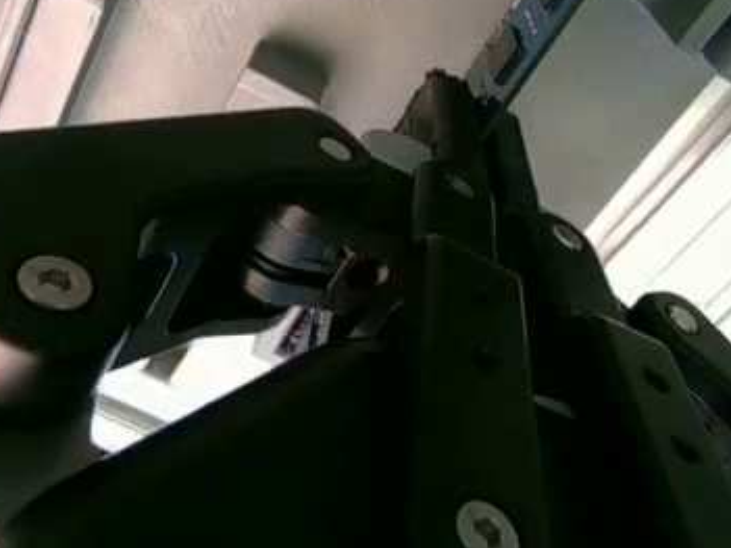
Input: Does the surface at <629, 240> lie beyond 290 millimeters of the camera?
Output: no
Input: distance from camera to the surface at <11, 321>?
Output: about 7.2 centimeters
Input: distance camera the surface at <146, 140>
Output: about 10.0 centimeters
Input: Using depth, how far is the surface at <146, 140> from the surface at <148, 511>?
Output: about 4.9 centimeters
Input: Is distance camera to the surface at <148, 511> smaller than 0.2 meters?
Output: yes
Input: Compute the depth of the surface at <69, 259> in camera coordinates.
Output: about 8.0 centimeters
